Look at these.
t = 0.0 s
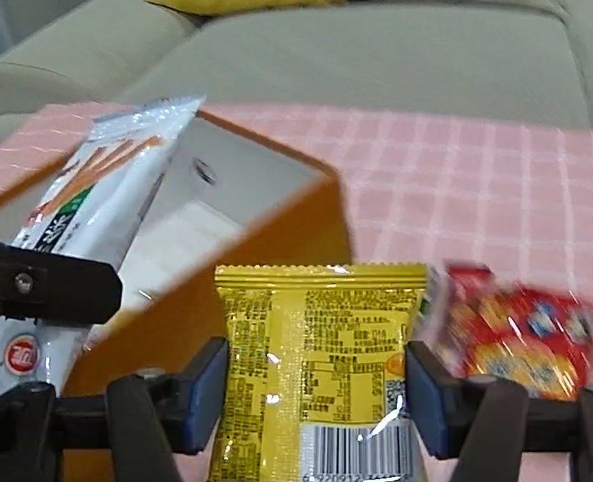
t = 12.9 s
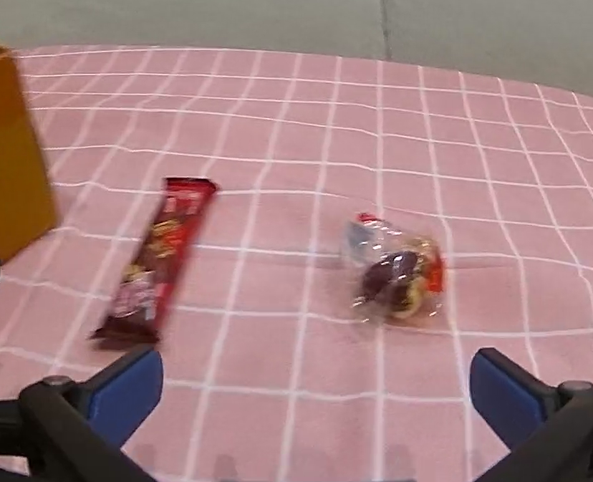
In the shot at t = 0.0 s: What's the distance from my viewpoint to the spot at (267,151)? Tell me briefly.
Looks like 38.7 cm.
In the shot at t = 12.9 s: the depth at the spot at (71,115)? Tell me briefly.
Close to 41.4 cm.
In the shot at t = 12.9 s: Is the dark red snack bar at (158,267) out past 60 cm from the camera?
no
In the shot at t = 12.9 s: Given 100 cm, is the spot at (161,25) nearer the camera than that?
yes
